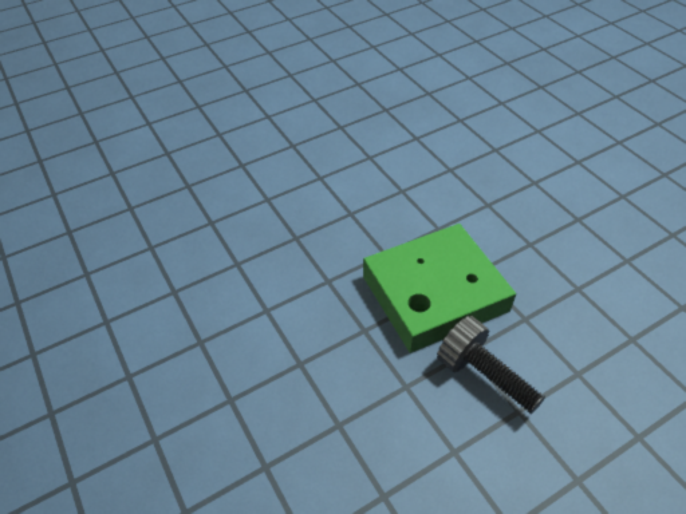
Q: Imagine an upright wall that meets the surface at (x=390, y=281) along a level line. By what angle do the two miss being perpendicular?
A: about 0°
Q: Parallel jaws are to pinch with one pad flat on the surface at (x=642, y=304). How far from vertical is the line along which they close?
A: about 0°
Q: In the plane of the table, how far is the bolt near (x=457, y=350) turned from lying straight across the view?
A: about 48°
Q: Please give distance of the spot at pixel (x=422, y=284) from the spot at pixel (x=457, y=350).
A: about 4.8 cm
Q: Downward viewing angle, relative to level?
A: about 50°
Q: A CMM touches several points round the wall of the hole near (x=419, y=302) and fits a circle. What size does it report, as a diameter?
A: about 1.2 cm
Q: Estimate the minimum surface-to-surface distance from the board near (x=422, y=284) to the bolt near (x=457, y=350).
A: about 0.4 cm
